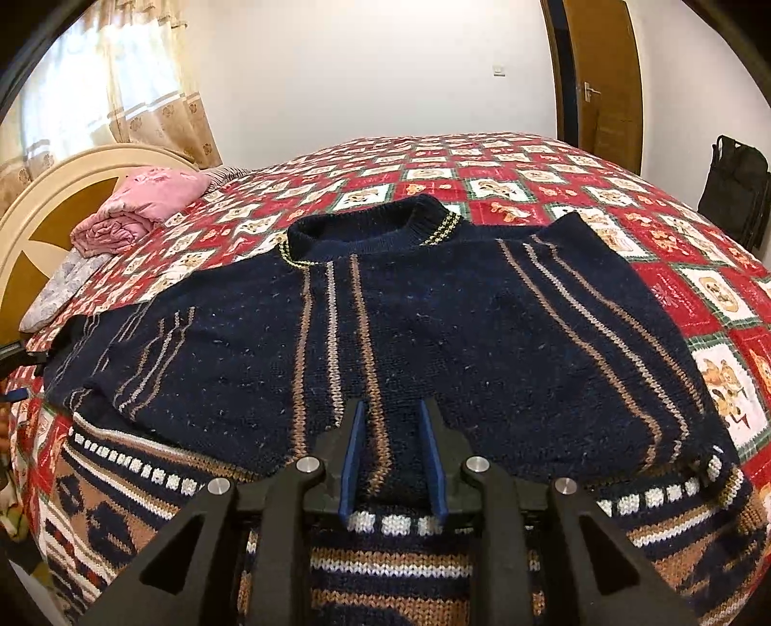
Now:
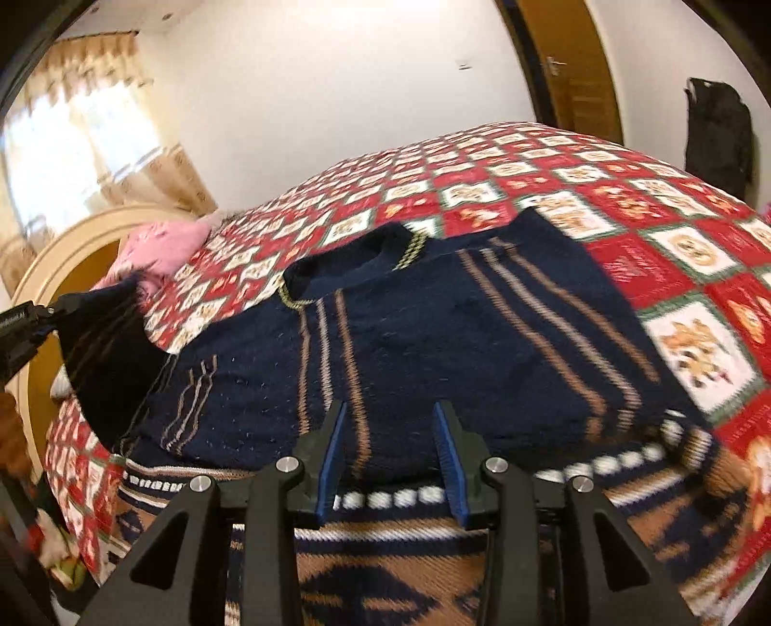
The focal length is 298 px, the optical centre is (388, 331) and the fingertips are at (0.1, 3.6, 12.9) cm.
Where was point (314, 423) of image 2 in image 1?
[313, 412]
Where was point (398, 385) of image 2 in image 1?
[427, 380]
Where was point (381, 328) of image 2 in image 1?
[405, 307]
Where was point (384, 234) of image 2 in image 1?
[412, 206]
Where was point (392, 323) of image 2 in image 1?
[417, 304]
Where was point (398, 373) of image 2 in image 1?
[425, 365]
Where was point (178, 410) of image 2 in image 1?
[139, 365]
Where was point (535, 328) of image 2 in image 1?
[582, 338]
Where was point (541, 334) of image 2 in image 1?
[591, 345]
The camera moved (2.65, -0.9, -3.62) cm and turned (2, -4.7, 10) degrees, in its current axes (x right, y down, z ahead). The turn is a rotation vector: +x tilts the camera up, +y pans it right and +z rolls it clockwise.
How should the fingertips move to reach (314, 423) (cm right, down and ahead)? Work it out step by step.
Match in image 1: (313, 412)
Lens distortion: small
With the camera's turn undone = (313, 412) rotated by (-2, 4.7, -10) degrees = (354, 432)
Shift in x = 354 - 314 = 40 px
Pixels from centre = 354 - 388 = -34 px
Depth = (focal length × move right - pixels from centre × move ahead) / shift = (298 × 2.65 - (-34) × (-3.62)) / 40 = (789.7 - 123.08) / 40 = 666.62 / 40 = 16.7 cm
Right of the camera ≈ -4.4 cm
Down from the camera ≈ 5.5 cm
Offset = (right, down, depth) - fingertips = (-4.4, 5.5, 16.7) - (0.1, 3.6, 12.9) = (-4.5, 1.9, 3.8) cm
Between the fingers? no
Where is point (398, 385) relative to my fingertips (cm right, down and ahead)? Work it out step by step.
Match in image 1: (427, 380)
Lens distortion: small
With the camera's turn undone = (427, 380) rotated by (-2, 4.7, -10) degrees = (461, 382)
Shift in x = 461 - 398 = 63 px
Pixels from centre = 461 - 388 = 73 px
Depth = (focal length × move right - pixels from centre × move ahead) / shift = (298 × 2.65 - 73 × (-3.62)) / 63 = (789.7 - (-264.26)) / 63 = 1053.96 / 63 = 16.7 cm
Right of the camera = (x - centre x) × depth / focal length = (398 - 388) × 16.7 / 298 = 0.6 cm
Down from the camera = (y - centre y) × depth / focal length = (385 - 331) × 16.7 / 298 = 3.0 cm
Offset = (right, down, depth) - fingertips = (0.6, 3.0, 16.7) - (0.1, 3.6, 12.9) = (0.5, -0.6, 3.8) cm
Between the fingers? no
